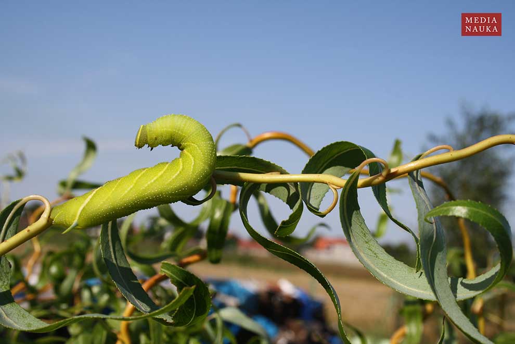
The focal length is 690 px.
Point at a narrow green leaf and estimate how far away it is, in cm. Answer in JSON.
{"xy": [391, 265], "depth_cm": 19.7}
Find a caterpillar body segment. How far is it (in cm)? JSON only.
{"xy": [147, 179], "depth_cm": 18.9}
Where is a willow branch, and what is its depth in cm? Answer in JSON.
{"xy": [281, 137], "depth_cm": 28.1}
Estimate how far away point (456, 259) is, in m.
0.35
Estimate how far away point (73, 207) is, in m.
0.19
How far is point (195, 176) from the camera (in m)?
0.19
